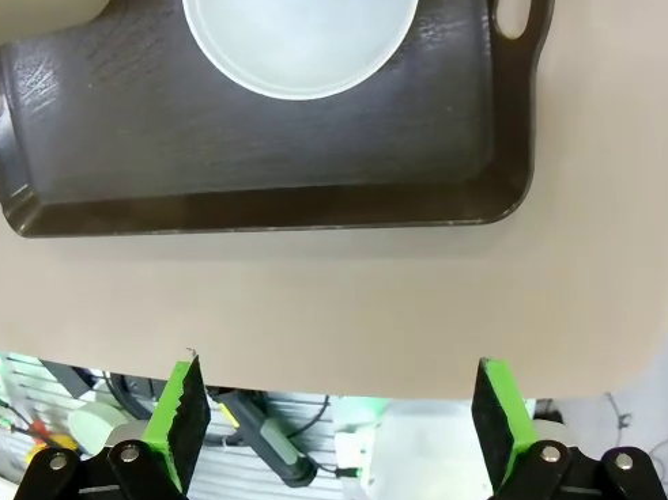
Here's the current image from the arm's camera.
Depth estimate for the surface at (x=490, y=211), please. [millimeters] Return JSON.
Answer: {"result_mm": 272}
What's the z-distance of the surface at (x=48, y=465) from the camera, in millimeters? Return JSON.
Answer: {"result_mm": 87}
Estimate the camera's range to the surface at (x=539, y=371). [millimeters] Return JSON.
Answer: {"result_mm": 348}
